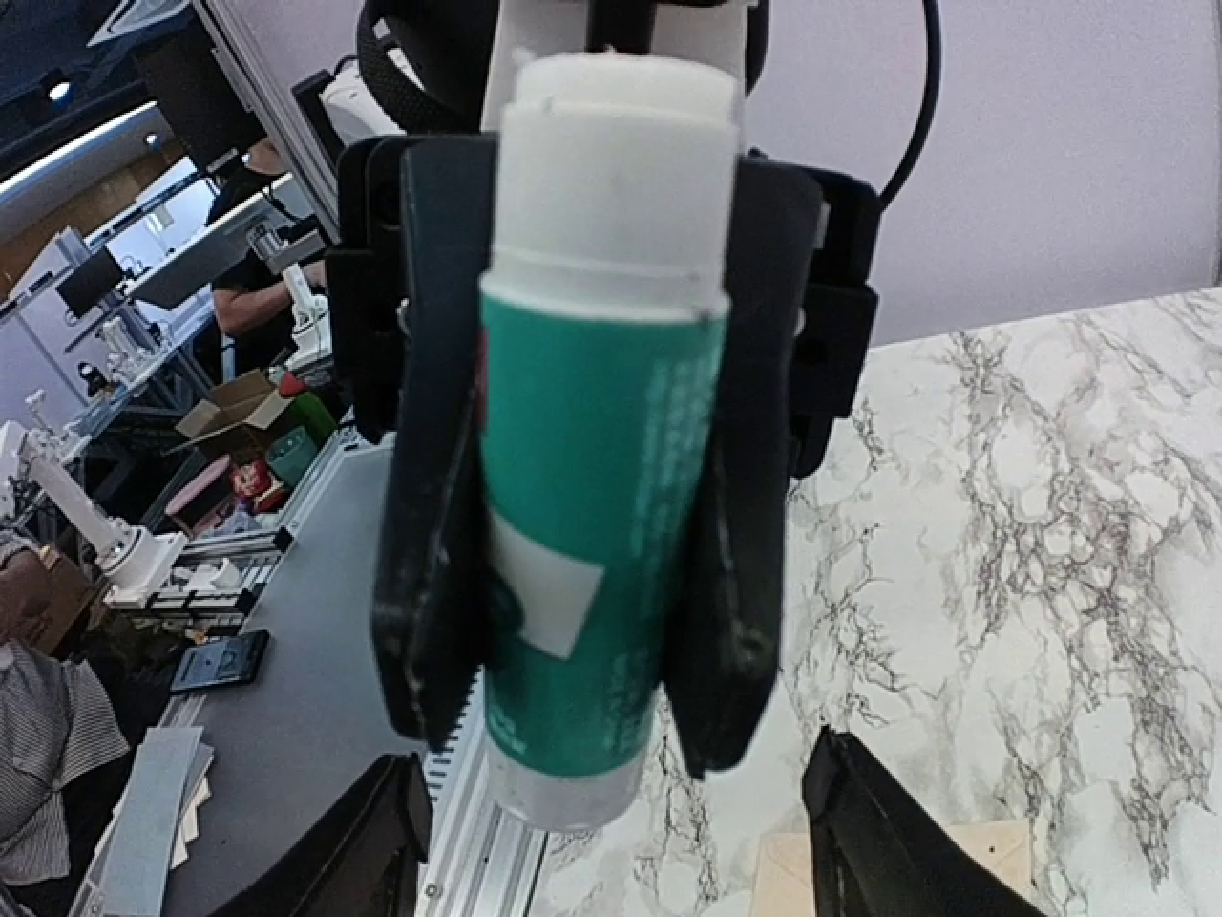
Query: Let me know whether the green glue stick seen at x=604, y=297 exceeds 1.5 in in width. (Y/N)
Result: N.
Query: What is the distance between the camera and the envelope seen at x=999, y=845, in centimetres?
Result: 27.5 cm.
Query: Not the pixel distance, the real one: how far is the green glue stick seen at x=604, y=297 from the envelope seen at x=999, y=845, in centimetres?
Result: 39.5 cm.
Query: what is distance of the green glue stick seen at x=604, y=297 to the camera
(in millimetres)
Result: 43 mm.
